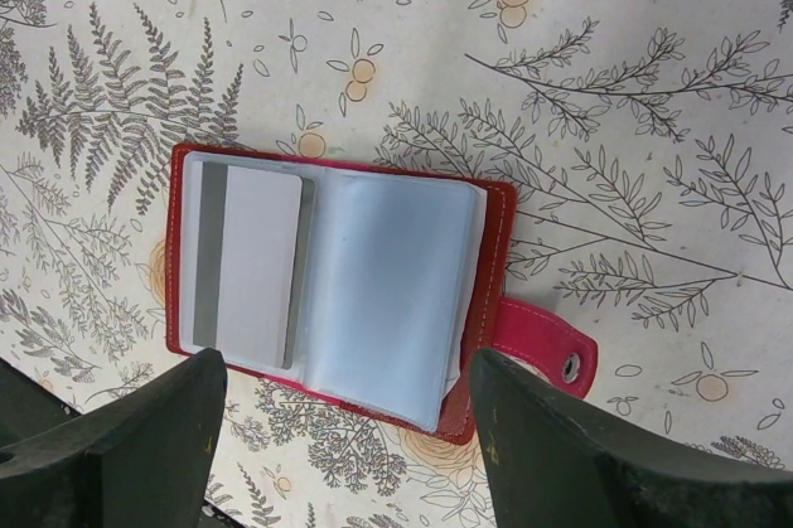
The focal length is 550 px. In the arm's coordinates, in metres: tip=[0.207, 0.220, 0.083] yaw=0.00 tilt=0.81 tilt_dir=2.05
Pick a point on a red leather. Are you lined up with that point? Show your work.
Red leather: pixel (535, 337)
Where the gripper would land, going straight down: (424, 313)
Offset right in the image ≈ 0.040 m
Offset up in the image ≈ -0.006 m
Image right, in the arm's axes = (cos(yaw), sin(yaw)) = (cos(0.00), sin(0.00)) = (1.000, 0.000)
Image up, in the arm's axes = (-sin(yaw), cos(yaw)) = (0.000, 1.000)
Move = offset right * image right + offset up * image up = 0.040 * (1.000, 0.000) + (-0.006) * (0.000, 1.000) = (0.040, -0.006) m
New position = tip + move = (0.207, 0.220) + (0.040, -0.006) = (0.247, 0.214) m
Length of the move = sqrt(0.040^2 + (-0.006)^2) = 0.040 m
Lined up (within 0.02 m)? 0.040 >= 0.02, so no
